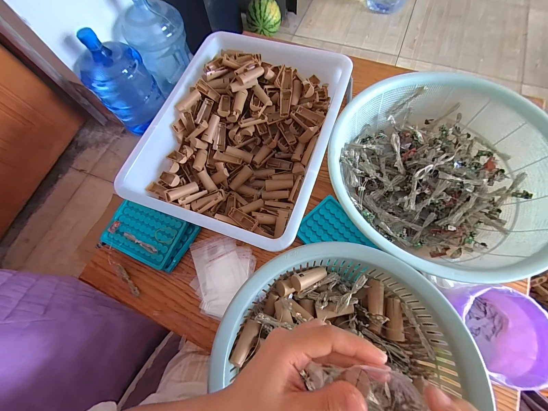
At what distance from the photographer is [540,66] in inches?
44.50

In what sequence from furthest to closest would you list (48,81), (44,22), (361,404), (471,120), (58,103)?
(58,103), (48,81), (44,22), (471,120), (361,404)

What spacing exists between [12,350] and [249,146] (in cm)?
40.8

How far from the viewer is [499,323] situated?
0.327 metres

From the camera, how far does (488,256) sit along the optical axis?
331 millimetres

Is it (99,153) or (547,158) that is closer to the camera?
(547,158)

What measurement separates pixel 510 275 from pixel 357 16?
1566 millimetres

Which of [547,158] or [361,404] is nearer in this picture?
[361,404]

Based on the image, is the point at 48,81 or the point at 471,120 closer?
the point at 471,120

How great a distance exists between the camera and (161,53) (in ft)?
3.494

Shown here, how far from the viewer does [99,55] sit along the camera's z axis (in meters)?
0.818

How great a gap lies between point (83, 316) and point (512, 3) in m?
2.217

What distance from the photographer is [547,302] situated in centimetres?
65.7

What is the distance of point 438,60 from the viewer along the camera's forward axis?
3.954ft

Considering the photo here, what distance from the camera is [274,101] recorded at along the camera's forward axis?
0.427 meters

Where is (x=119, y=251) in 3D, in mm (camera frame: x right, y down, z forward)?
(-273, 82, 414)

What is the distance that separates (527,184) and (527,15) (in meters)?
1.619

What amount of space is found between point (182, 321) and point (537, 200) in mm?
572

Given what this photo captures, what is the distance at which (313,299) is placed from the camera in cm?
31.9

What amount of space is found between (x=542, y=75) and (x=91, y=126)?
7.141 ft

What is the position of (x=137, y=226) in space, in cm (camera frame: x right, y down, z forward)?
(-24.3, 3.7, 41.7)

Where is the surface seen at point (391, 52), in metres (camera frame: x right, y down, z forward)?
(0.616, -0.800, 1.224)

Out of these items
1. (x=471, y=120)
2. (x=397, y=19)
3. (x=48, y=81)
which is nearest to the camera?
(x=471, y=120)
